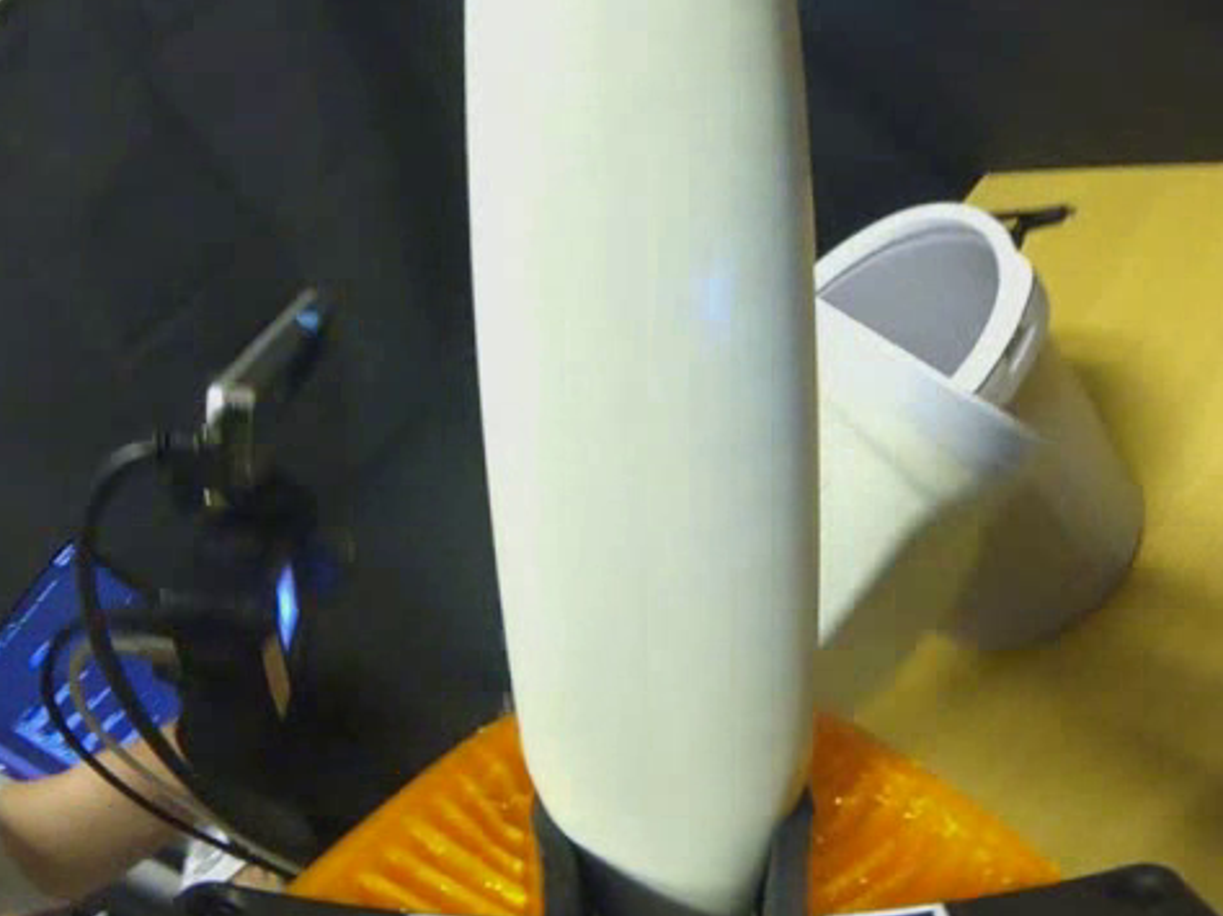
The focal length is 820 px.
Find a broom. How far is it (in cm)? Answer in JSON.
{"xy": [633, 365], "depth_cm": 7.9}
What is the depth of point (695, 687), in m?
0.08
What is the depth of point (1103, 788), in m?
0.40
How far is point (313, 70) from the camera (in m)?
0.95
